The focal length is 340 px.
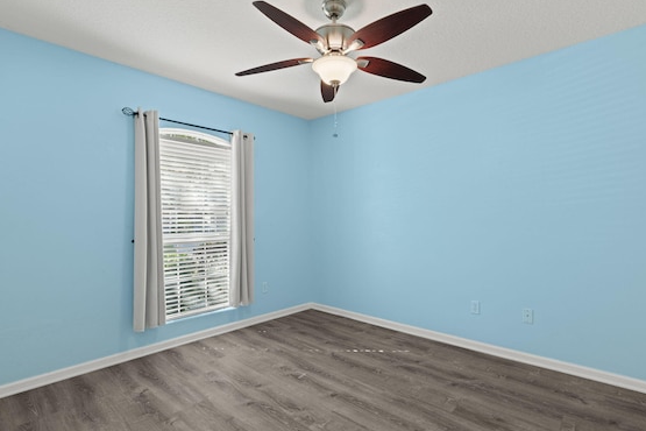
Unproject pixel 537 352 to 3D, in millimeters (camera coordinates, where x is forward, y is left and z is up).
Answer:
(2897, -1874, -1194)

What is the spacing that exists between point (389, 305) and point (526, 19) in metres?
3.03

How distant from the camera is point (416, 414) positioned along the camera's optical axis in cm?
222

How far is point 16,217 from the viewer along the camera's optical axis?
8.67 feet

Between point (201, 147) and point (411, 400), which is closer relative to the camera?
point (411, 400)

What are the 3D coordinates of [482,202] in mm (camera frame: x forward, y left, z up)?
(3247, -1560, 132)

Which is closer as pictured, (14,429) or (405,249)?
(14,429)

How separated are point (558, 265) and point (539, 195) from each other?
0.61 metres

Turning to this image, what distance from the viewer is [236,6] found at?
227 cm

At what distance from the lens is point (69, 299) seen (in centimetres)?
288

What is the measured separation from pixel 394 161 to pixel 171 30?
2.51m

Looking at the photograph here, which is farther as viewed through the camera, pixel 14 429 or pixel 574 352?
pixel 574 352

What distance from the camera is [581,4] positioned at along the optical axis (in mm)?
2171

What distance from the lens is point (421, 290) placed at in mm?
3685

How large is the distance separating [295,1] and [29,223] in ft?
8.46

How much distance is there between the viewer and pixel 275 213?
176 inches

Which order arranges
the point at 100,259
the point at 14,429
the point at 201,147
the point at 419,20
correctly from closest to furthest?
the point at 419,20
the point at 14,429
the point at 100,259
the point at 201,147

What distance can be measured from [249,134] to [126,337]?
247 centimetres

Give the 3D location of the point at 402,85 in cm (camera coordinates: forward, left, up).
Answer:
(357, -85, 138)

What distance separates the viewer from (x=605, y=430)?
6.55 ft

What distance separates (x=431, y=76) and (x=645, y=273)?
2.41 metres

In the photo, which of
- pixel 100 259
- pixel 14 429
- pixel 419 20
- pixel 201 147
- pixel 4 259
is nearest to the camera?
pixel 419 20

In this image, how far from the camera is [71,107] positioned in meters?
2.91
